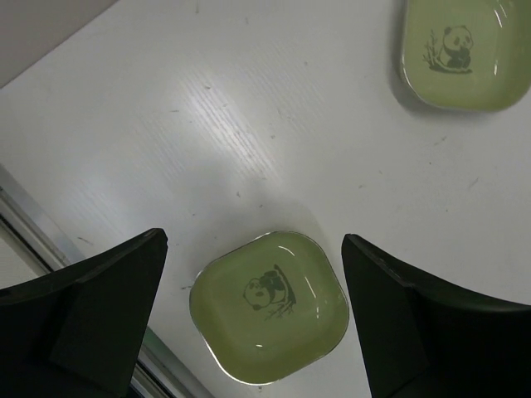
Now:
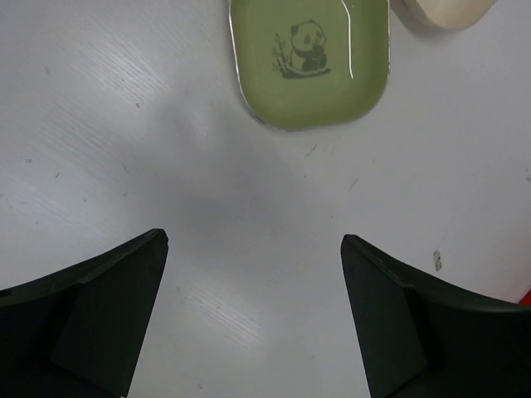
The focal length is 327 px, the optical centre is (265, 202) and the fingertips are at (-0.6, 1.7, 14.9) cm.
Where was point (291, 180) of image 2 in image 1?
[417, 164]
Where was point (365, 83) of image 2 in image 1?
[506, 85]
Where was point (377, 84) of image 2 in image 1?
[517, 89]
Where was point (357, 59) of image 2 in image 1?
[503, 61]
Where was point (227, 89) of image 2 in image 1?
[381, 69]
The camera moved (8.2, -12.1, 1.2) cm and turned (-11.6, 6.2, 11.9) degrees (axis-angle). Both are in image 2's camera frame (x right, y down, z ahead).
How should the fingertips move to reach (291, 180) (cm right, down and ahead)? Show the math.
In image 1: (417, 164)
Lens distortion: small
With the camera's turn undone = (417, 164) rotated by (11.6, -6.2, -11.9) degrees = (365, 70)
Disparity in y = 70 - 180 = -110 px
Pixels from centre = 70 - 202 = -132 px
Depth = (focal length × move down - pixels from centre × move ahead) / disparity = (327 × (-12.1) - (-132) × 1.2) / (-110) = (-3956.7 - (-158.4)) / (-110) = -3798.3 / (-110) = 34.5 cm
Right of the camera = (x - centre x) × depth / focal length = (291 - 265) × 34.5 / 327 = 2.7 cm
Down from the camera = (y - centre y) × depth / focal length = (180 - 202) × 34.5 / 327 = -2.3 cm
Offset = (right, down, depth) - fingertips = (2.7, -2.3, 34.5) - (-0.6, 1.7, 14.9) = (3.3, -4.0, 19.6) cm
Between the fingers? no
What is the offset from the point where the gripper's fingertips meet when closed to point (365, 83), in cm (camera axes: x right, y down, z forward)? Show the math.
In image 1: (506, 85)
Lens distortion: small
With the camera's turn undone = (506, 85) rotated by (11.6, -6.2, -11.9) degrees = (442, -32)
Disparity in y = -32 - 83 = -115 px
Pixels from centre = -32 - 202 = -234 px
Depth = (focal length × move down - pixels from centre × move ahead) / disparity = (327 × (-12.1) - (-234) × 1.2) / (-115) = (-3956.7 - (-280.8)) / (-115) = -3675.9 / (-115) = 32.0 cm
Right of the camera = (x - centre x) × depth / focal length = (365 - 265) × 32.0 / 327 = 9.8 cm
Down from the camera = (y - centre y) × depth / focal length = (83 - 202) × 32.0 / 327 = -11.6 cm
Offset = (right, down, depth) - fingertips = (9.8, -11.6, 32.0) - (-0.6, 1.7, 14.9) = (10.4, -13.3, 17.1) cm
Between the fingers? no
